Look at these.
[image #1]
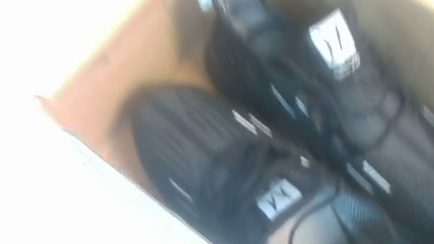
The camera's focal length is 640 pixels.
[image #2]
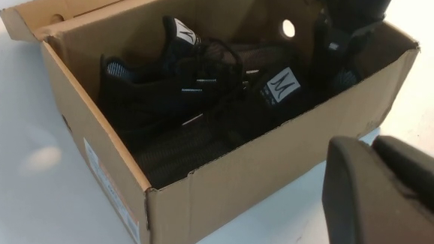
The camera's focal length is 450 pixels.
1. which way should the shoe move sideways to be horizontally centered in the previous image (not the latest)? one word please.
Left
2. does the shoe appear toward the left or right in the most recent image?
Left
